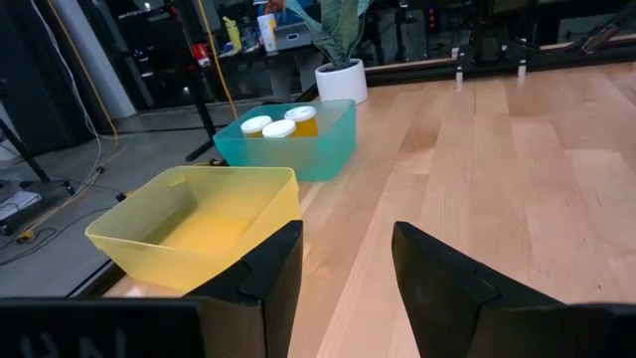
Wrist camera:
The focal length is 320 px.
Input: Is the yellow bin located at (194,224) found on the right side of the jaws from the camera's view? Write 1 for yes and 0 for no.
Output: 0
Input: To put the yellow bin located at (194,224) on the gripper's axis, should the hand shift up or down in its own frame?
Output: down
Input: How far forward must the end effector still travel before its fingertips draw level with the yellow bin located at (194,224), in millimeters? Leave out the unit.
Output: 259
